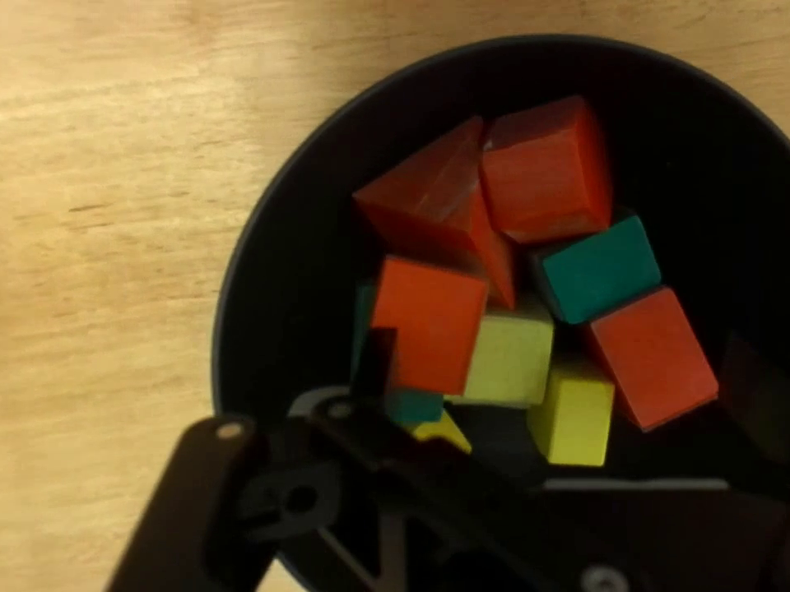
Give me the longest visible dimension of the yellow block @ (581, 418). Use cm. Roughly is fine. 4 cm
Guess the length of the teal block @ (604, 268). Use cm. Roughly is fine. 3 cm
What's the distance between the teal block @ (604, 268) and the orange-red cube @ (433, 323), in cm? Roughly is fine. 6 cm
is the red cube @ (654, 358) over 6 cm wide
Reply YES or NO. NO
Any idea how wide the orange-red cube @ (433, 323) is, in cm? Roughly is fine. 3 cm
